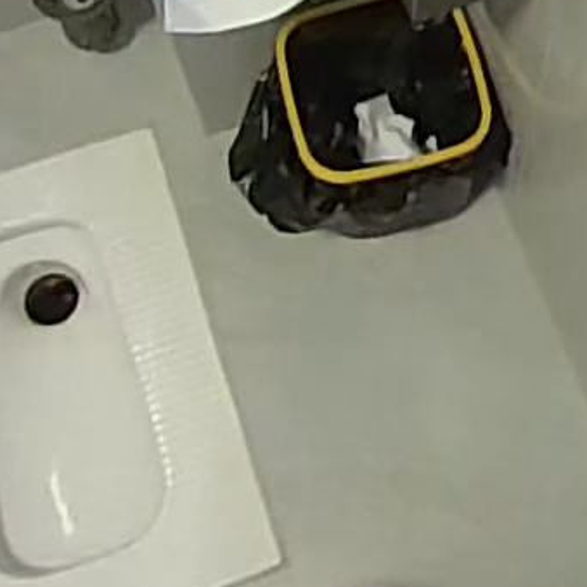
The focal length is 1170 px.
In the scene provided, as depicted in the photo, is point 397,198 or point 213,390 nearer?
point 397,198

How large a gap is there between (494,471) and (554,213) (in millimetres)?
332

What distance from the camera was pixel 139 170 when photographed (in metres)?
1.665

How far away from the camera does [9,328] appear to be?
1740mm

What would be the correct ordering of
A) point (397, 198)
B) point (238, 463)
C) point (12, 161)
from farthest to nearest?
point (12, 161) > point (238, 463) > point (397, 198)

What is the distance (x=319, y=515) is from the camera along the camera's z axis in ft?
4.907

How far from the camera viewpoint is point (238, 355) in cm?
156.4

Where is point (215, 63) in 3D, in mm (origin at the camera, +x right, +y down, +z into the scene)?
(-103, -303, 1532)

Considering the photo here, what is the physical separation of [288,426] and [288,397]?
1.45 inches

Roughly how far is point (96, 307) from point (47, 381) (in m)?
0.142

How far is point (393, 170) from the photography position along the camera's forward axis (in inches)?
52.50

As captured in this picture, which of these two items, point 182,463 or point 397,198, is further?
point 182,463

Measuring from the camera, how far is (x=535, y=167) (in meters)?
1.477

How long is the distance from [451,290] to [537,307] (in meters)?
0.113

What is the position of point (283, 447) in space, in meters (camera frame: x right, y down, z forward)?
(-0.011, 0.193, 1.528)

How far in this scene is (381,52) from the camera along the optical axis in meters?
1.424

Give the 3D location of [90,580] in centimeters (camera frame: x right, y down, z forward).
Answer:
(-24.3, 34.4, 150.5)

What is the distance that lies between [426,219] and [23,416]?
2.006 feet

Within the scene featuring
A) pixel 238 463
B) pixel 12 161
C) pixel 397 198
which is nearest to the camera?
pixel 397 198

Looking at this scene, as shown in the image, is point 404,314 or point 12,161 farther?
point 12,161

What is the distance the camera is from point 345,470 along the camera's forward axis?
1.501 m

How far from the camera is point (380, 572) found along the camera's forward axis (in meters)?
1.472

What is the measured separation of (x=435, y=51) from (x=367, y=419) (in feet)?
1.548
